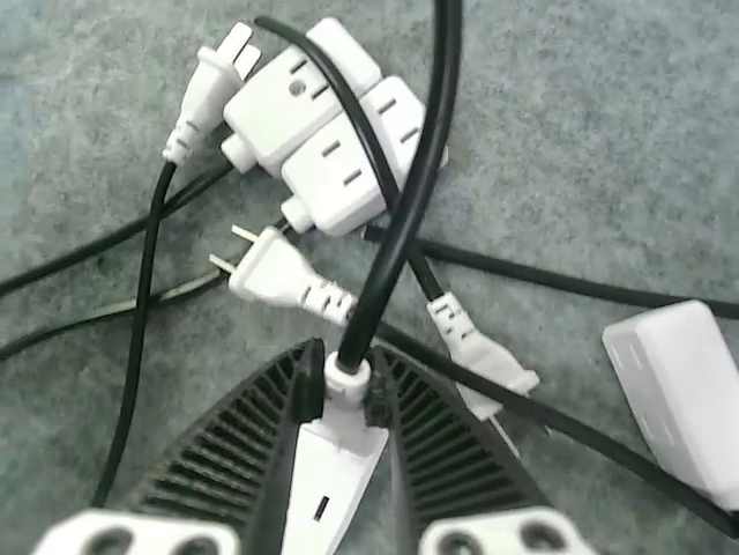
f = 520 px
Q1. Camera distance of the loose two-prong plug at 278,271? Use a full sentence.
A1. Along the camera's viewing axis, the loose two-prong plug at 278,271 is 173 mm out.

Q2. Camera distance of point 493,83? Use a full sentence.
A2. Along the camera's viewing axis, point 493,83 is 196 mm out.

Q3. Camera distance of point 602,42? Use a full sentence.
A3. Along the camera's viewing axis, point 602,42 is 193 mm out.

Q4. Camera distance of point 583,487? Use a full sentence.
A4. Along the camera's viewing axis, point 583,487 is 164 mm out.

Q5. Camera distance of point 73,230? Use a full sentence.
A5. Along the camera's viewing axis, point 73,230 is 201 mm out.

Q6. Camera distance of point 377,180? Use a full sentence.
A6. Along the camera's viewing axis, point 377,180 is 166 mm out.

